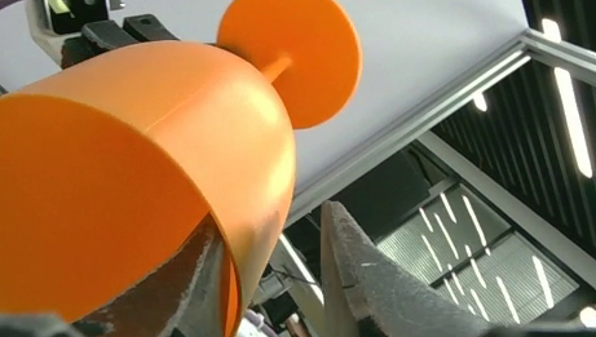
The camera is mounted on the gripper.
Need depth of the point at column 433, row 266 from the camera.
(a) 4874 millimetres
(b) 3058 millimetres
a
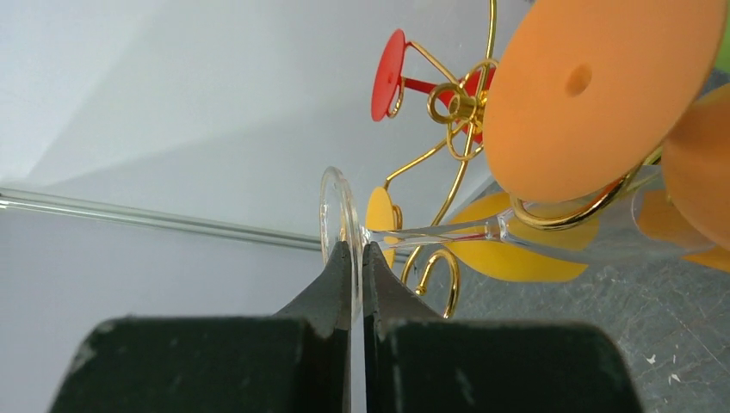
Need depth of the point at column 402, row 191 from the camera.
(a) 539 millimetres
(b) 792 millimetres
b
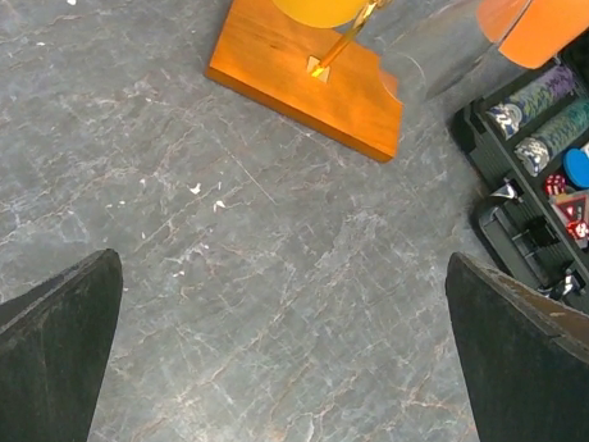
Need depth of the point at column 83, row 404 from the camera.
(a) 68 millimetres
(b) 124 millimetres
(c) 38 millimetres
b
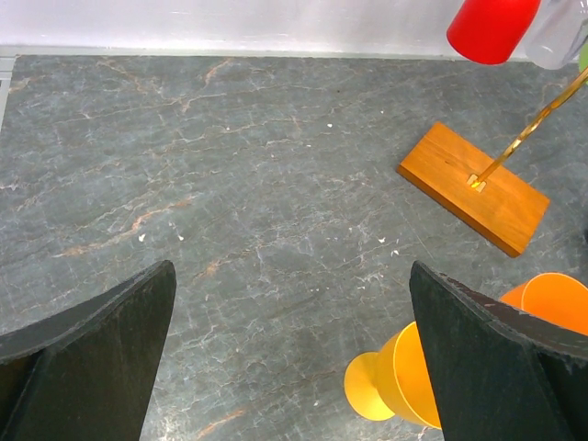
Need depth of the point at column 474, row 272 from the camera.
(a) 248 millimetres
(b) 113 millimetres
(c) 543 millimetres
c
